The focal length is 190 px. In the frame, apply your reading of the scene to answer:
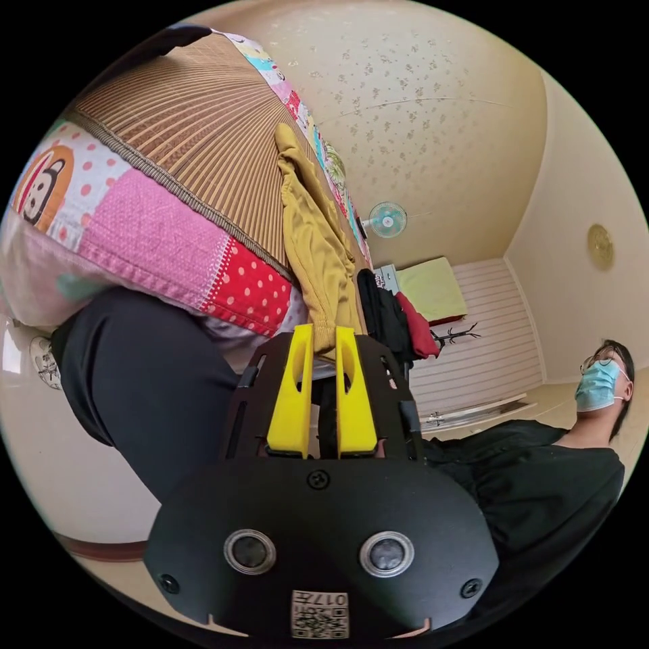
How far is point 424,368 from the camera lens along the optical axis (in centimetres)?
296.1

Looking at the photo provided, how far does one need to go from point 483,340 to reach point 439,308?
1.043 metres

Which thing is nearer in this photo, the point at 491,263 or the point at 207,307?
the point at 207,307

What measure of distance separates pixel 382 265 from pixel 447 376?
220.6cm

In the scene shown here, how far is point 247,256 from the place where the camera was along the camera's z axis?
0.219 metres

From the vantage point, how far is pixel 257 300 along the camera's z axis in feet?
0.787

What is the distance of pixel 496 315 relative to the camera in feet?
8.741

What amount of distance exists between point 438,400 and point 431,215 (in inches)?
112.21

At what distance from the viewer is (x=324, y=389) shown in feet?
2.873

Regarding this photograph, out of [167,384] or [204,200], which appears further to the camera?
[204,200]

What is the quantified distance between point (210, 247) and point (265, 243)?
10.2 cm

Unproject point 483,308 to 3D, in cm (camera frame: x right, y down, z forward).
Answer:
(281.1, -41.8, 279.0)

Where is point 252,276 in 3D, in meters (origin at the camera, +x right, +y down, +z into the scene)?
(-0.097, -0.070, 0.227)

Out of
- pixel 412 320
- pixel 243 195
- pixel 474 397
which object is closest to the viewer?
pixel 243 195

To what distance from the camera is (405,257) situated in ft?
9.897

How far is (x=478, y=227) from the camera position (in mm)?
2233

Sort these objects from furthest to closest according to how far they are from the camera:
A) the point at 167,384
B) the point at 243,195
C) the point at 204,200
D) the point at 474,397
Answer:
the point at 474,397
the point at 243,195
the point at 204,200
the point at 167,384

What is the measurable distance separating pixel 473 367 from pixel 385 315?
9.217 ft

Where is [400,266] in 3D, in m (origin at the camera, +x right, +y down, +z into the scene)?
(1.311, -1.180, 3.223)

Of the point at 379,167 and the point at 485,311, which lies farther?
the point at 485,311

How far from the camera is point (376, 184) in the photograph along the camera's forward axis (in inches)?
69.23

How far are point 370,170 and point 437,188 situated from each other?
90.9cm

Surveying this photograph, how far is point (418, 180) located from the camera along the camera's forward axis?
1.666 metres
